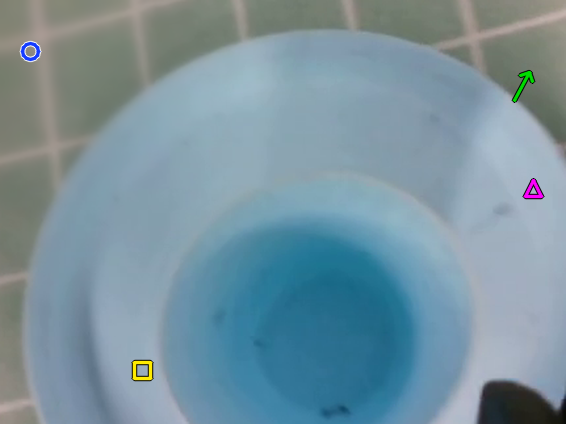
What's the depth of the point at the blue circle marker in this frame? 324 millimeters
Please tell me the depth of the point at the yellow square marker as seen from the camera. 289 millimeters
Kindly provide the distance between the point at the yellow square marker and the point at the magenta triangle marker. 153 millimeters
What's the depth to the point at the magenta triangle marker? 282 millimeters
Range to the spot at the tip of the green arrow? 300 millimeters
